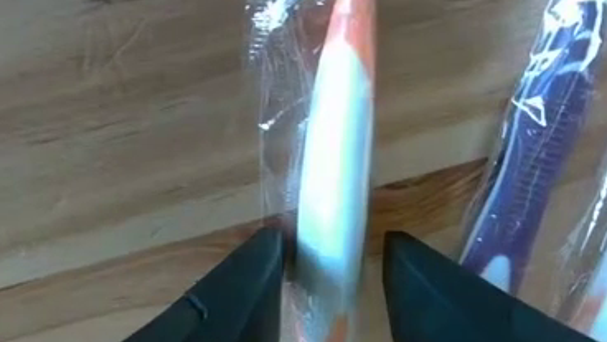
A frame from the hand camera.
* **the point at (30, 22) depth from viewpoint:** 8 cm
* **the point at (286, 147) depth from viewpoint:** 10 cm
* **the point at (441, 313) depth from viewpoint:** 7 cm
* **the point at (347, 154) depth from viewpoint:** 9 cm
